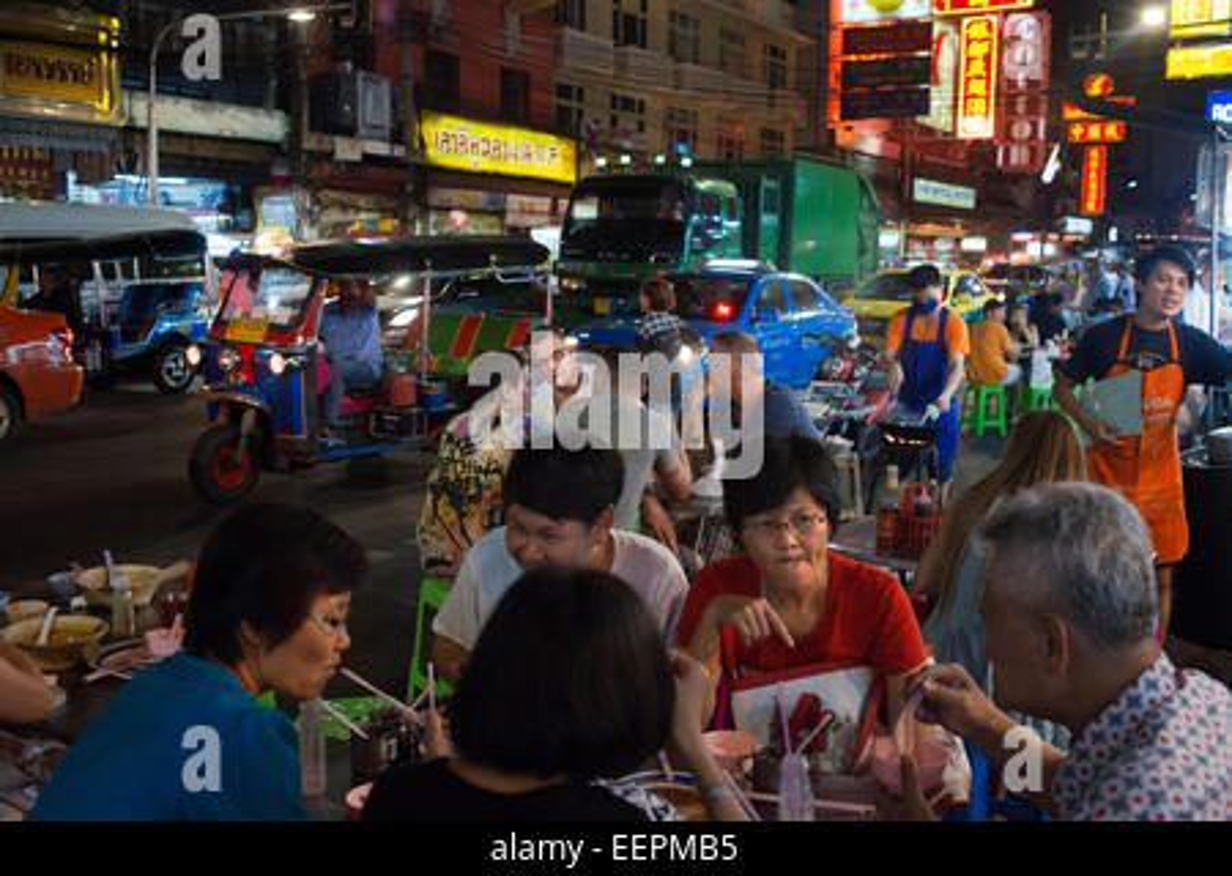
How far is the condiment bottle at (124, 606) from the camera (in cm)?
391.8
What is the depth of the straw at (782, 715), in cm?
276.0
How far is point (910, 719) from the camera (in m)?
2.658
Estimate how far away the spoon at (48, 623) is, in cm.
370.0
